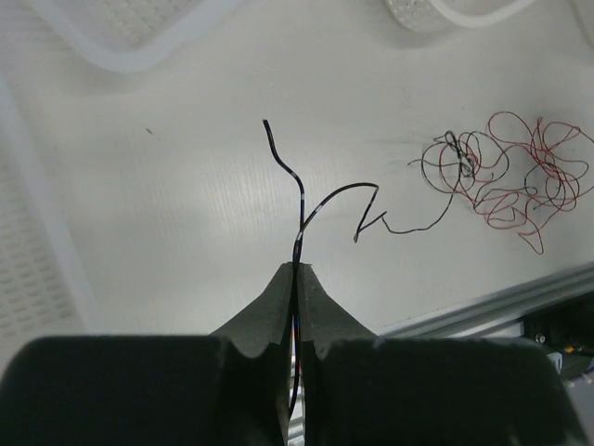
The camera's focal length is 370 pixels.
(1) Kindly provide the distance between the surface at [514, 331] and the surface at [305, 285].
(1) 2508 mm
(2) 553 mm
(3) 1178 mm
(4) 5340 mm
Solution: 2
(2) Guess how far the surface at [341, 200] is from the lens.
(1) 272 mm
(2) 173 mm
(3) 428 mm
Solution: 3
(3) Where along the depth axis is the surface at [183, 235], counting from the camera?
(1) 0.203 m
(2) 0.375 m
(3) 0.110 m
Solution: 2
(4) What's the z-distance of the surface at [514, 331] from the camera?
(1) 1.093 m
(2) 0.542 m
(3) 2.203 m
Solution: 2
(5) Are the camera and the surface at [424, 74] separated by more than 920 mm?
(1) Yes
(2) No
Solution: 2
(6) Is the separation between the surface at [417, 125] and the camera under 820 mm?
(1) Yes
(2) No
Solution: 1
